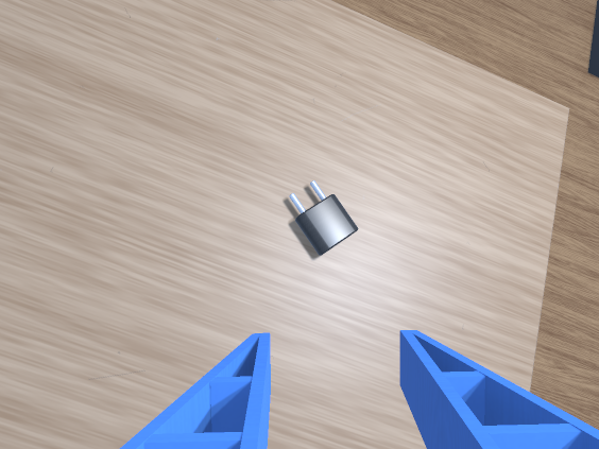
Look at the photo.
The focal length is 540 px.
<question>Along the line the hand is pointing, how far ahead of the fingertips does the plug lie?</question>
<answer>10.1 in</answer>
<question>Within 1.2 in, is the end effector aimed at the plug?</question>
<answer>yes</answer>
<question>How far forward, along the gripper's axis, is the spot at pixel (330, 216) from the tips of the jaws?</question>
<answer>10.2 in</answer>
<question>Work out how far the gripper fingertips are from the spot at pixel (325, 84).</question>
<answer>13.2 in</answer>
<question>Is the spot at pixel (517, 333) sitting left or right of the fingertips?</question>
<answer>right</answer>
